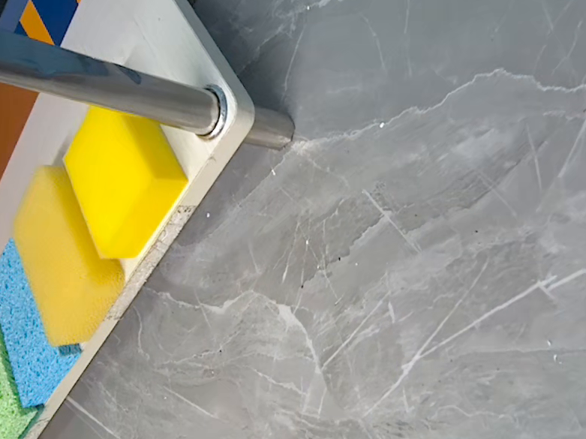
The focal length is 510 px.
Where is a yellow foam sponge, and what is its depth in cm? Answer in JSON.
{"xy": [76, 282], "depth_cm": 33.7}
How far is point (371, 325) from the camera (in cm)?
30.6
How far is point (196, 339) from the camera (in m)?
0.403
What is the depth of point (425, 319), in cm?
28.5
